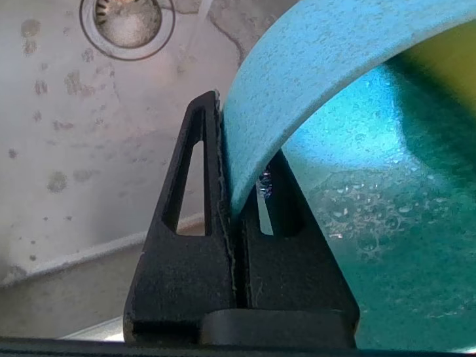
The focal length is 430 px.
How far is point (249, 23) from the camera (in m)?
0.55
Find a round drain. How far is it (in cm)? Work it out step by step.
Location: (127, 17)
Edges: (80, 15), (173, 15)
Size in the image = 173 - 80 = 93 px
Actual size ~ 11.3 cm
Depth = focal length * actual size / size in the image = 430 * 11.3 / 93 = 52.2 cm
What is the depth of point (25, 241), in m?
0.46
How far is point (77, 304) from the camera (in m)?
0.39
